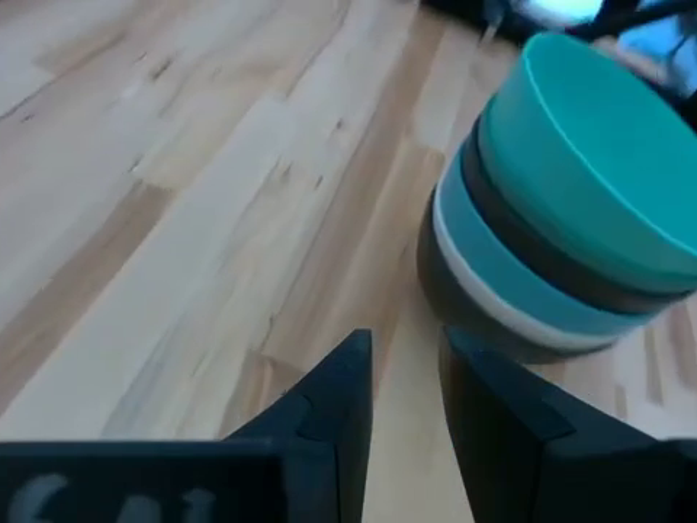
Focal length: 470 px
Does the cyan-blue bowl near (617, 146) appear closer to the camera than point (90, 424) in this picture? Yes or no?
No.

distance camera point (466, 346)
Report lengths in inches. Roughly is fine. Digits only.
4

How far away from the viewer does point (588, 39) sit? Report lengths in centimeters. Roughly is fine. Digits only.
65

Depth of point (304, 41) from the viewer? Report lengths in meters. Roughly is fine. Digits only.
0.49

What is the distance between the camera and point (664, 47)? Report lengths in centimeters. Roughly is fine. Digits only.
74

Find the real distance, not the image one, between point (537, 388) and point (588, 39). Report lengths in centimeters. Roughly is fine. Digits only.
73

